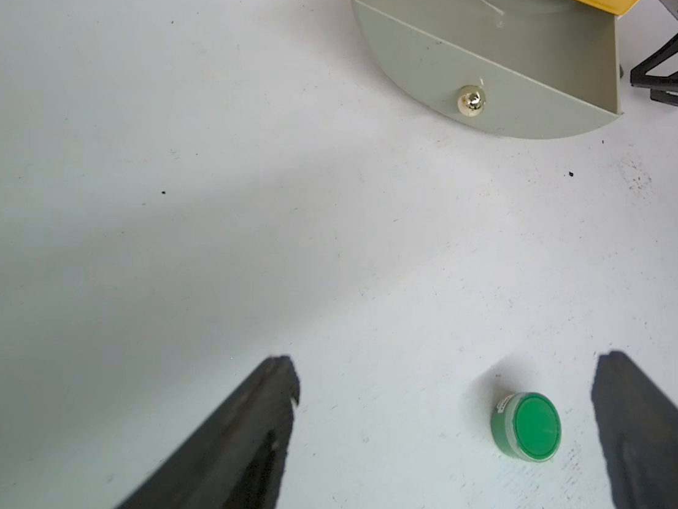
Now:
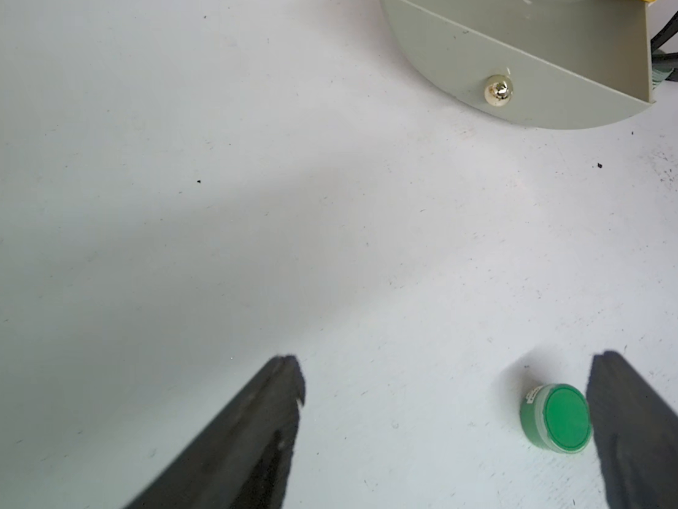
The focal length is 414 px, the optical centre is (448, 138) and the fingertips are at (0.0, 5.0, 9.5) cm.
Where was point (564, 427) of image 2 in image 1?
[534, 436]
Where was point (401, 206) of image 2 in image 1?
[374, 216]
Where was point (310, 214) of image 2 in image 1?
[280, 224]
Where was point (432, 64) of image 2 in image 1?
[405, 73]
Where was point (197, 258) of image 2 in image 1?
[163, 269]
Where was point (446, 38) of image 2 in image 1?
[419, 48]
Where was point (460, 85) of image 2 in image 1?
[433, 94]
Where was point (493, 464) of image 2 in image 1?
[463, 475]
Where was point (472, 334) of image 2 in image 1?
[444, 345]
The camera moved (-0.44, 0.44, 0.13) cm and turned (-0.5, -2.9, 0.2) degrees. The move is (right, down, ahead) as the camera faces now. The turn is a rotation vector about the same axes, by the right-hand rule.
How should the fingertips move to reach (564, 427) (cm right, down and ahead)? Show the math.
In image 1: (534, 436)
Lens distortion: small
Corrected for the turn = (534, 436) rotated by (0.5, 2.9, -0.2) degrees = (557, 434)
Shift in x = 557 - 564 = -7 px, too small to triangulate
Depth by eye ≈ 24.1 cm
Right of the camera ≈ 6.8 cm
Down from the camera ≈ 15.8 cm
Offset = (right, down, depth) - fingertips = (6.8, 15.8, 24.1) - (0.0, 5.0, 9.5) = (6.8, 10.8, 14.6) cm
Would closing now pinch that exact spot? no
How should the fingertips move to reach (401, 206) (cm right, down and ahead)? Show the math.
In image 1: (374, 216)
Lens distortion: small
Corrected for the turn = (374, 216) rotated by (0.5, 2.9, -0.2) degrees = (396, 212)
Shift in y = 212 - 206 = 6 px, too small to triangulate
Depth by eye ≈ 32.0 cm
Right of the camera ≈ -3.6 cm
Down from the camera ≈ 5.0 cm
Offset = (right, down, depth) - fingertips = (-3.6, 5.0, 32.0) - (0.0, 5.0, 9.5) = (-3.6, 0.0, 22.5) cm
Would closing now pinch that exact spot? no
